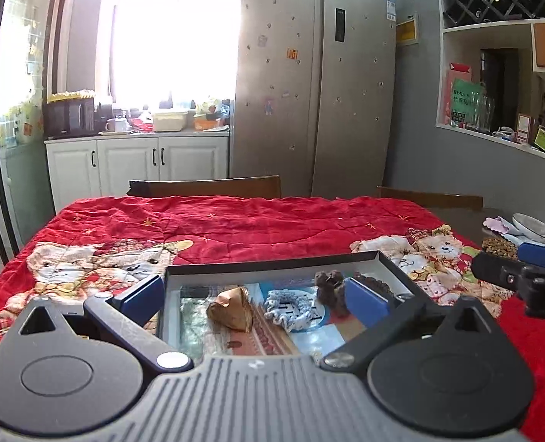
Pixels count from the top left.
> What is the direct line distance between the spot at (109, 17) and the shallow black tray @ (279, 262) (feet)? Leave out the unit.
8.1
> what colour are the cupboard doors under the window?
they're white.
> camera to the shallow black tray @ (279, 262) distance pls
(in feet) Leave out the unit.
1.3
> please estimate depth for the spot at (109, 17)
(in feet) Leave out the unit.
5.2
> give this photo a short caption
robot gripper over a kitchen table
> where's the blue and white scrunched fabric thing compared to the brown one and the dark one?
it's between them, in the tray on the table.
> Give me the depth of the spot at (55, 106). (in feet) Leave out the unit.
4.8
